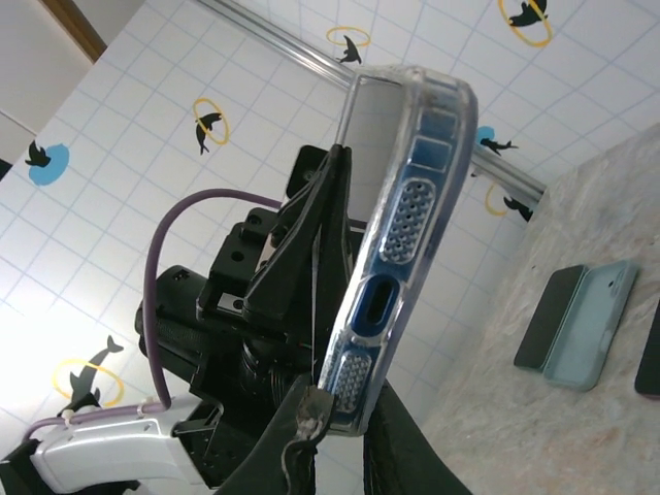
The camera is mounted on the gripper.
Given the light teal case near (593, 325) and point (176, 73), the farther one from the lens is point (176, 73).
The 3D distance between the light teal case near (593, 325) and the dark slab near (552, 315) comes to 7.3 centimetres.
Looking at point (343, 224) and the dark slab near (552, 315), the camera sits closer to point (343, 224).
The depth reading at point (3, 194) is 78.6 centimetres.
